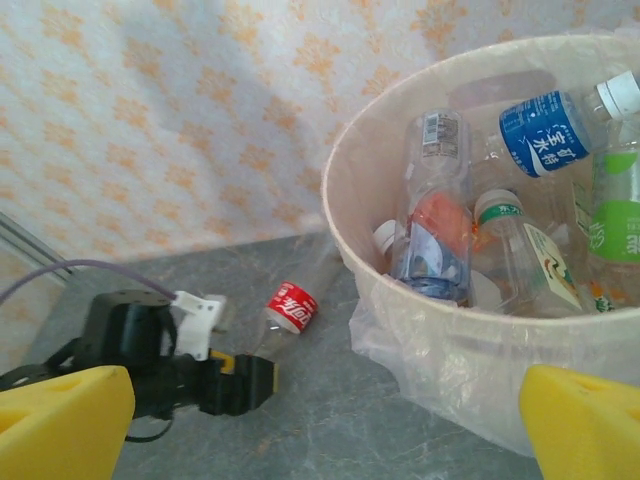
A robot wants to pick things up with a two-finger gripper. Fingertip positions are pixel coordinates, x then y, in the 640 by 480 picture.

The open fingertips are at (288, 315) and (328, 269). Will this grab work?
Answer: No

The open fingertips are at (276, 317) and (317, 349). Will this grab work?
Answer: No

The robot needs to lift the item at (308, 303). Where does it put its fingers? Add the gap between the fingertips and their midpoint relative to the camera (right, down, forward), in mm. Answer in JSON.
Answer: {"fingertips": [[278, 336], [305, 283]], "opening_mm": 89, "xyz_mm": [-45, 103, 558]}

